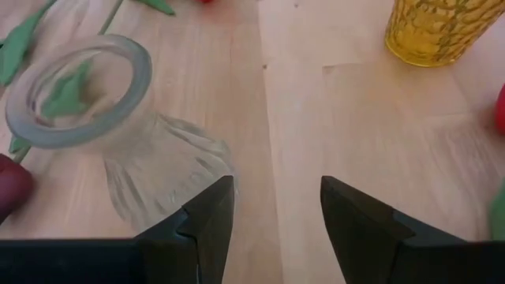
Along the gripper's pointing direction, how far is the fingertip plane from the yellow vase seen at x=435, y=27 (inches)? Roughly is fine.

4 inches

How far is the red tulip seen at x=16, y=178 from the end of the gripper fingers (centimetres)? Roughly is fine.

17 centimetres

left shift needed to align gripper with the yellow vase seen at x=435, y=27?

no

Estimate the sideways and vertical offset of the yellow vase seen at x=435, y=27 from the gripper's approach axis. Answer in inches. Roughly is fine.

right: 4 inches / up: 3 inches

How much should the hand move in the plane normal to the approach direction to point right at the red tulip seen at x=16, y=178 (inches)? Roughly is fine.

left: 6 inches / down: 1 inch

